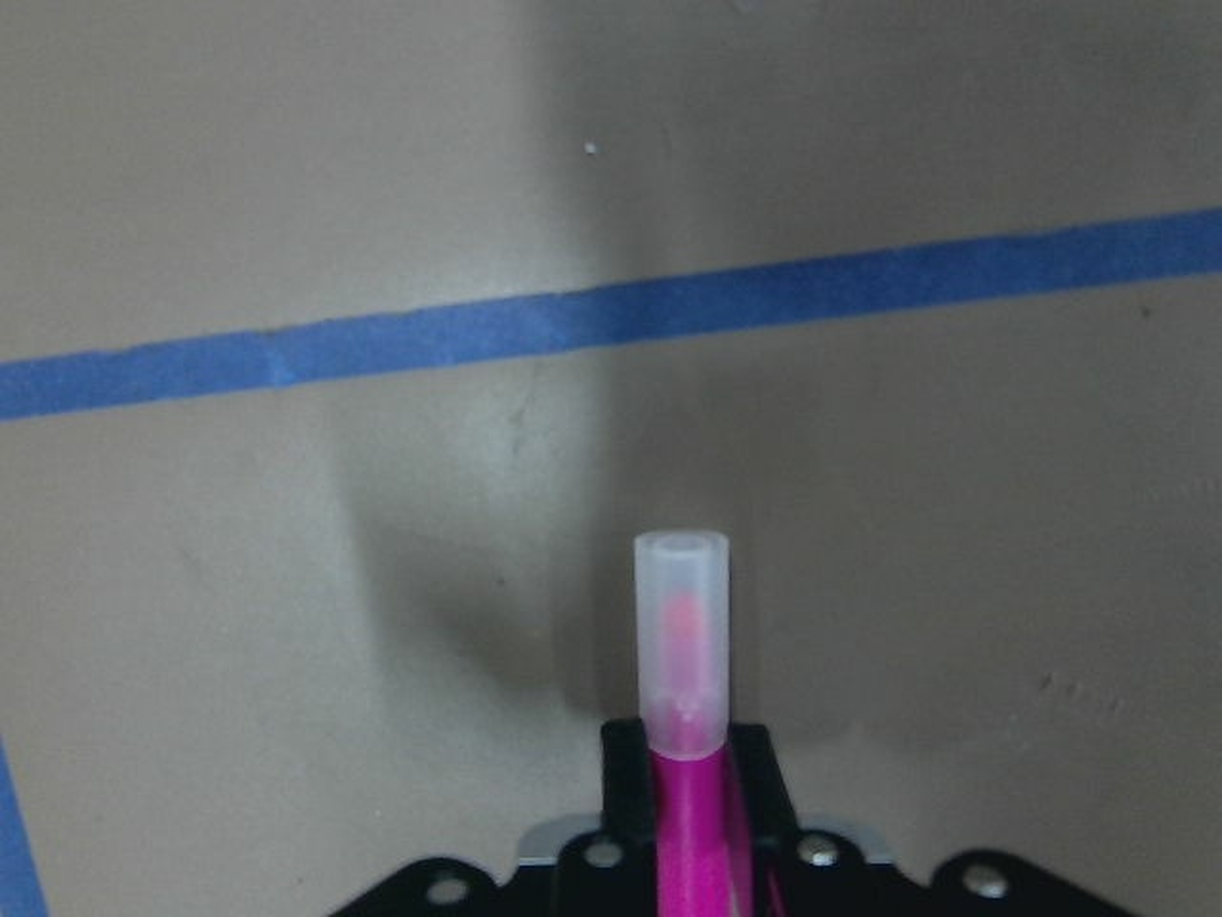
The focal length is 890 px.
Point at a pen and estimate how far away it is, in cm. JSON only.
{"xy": [680, 564], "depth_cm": 14.6}
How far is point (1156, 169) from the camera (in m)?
0.14
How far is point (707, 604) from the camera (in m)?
0.15
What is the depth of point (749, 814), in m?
0.12
